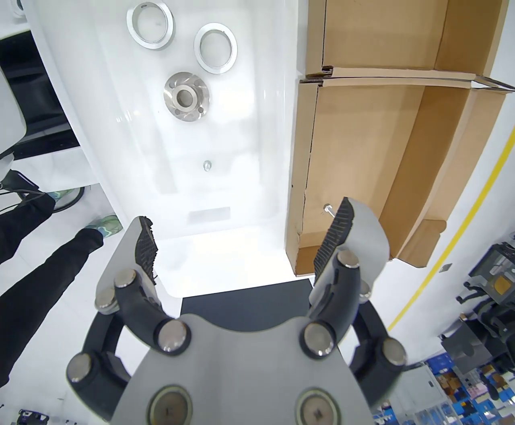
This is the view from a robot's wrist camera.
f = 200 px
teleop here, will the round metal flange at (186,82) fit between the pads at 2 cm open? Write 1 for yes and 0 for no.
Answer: 0
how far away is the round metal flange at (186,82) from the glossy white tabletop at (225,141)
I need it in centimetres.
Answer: 8.7 cm
